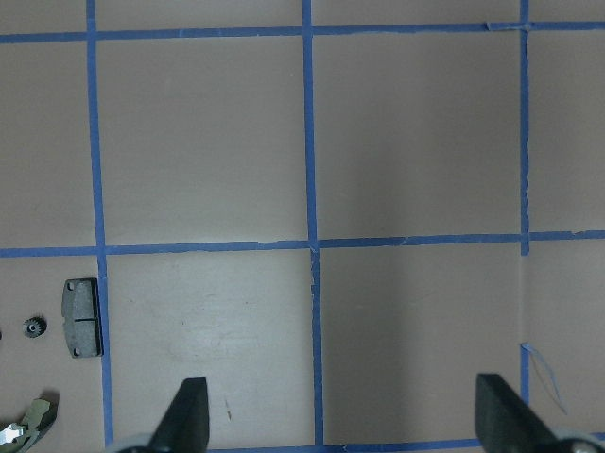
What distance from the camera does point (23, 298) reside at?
19.42 inches

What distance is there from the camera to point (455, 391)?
50.7 centimetres

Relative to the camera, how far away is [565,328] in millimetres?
507

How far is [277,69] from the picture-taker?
1.607ft

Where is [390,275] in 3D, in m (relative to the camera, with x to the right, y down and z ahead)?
(0.098, 0.054, 0.501)

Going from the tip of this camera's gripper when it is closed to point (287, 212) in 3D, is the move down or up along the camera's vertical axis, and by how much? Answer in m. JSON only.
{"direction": "up", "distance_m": 0.075}

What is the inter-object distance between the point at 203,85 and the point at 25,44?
0.663ft

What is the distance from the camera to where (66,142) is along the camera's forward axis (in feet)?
1.60

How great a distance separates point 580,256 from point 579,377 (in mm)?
142

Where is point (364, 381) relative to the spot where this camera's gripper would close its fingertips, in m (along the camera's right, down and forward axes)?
(0.056, 0.120, 0.344)

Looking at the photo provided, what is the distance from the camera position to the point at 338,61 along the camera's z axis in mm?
491

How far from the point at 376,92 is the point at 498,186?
17.5cm

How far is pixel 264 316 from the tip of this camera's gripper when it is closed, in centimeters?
34.8

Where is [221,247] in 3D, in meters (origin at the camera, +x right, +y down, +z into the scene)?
(-0.094, 0.022, 0.496)

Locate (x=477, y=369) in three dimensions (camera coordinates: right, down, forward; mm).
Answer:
(200, 164, 507)

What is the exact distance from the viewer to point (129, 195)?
0.49m

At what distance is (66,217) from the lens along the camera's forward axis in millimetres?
491

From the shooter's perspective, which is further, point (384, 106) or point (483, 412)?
point (384, 106)

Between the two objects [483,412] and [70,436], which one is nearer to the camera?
[483,412]

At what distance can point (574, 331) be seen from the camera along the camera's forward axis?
1.665 feet

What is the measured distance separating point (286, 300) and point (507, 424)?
0.39m

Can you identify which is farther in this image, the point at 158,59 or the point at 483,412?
the point at 158,59

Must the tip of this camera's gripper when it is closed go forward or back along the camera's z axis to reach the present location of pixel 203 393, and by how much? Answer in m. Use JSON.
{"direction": "back", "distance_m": 0.020}

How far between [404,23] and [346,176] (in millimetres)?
183

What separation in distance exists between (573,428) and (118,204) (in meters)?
0.59
